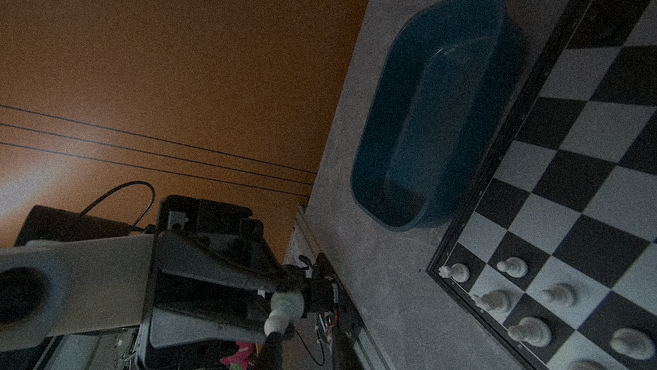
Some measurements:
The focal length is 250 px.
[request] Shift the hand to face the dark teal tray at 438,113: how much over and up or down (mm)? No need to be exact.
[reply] 185 millimeters right, then 35 millimeters up.
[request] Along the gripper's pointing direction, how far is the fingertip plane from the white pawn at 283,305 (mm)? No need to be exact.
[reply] 15 millimeters.
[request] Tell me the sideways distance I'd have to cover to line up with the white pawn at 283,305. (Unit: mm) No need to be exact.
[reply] 8 millimeters left.
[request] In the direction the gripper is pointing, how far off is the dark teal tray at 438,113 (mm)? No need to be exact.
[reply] 287 millimeters.
